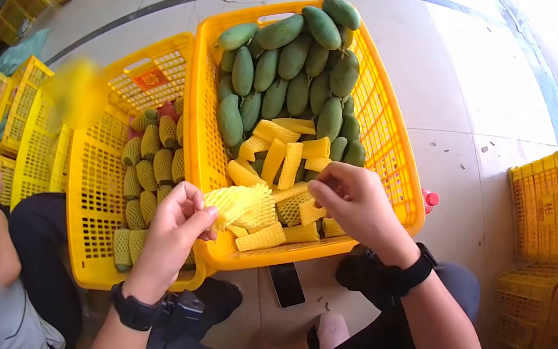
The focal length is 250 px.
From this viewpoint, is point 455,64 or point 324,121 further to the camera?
point 455,64

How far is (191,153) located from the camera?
1.447ft

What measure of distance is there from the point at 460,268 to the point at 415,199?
0.168 m

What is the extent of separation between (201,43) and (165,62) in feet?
0.511

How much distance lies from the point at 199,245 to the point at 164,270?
0.664 feet

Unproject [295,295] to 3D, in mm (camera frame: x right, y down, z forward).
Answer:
(44, 346, 642)

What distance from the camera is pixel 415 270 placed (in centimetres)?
18.7

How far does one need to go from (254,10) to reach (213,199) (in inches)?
21.15

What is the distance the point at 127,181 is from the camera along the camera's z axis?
0.701 metres

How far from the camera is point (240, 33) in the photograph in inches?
20.54

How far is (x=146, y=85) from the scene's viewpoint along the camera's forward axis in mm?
669

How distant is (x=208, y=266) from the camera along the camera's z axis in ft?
1.309

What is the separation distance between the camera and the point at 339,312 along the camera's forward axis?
2.019 ft

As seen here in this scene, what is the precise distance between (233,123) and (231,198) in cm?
38.7

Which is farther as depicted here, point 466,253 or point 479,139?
point 479,139

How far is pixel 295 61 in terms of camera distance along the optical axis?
1.797 ft

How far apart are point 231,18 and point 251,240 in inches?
22.05

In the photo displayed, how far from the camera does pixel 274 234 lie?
554mm

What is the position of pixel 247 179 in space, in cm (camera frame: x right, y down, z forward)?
(-7.6, 1.1, 59.2)

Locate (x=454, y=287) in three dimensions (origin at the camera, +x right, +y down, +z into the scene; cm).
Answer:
(21.5, 13.7, 22.0)
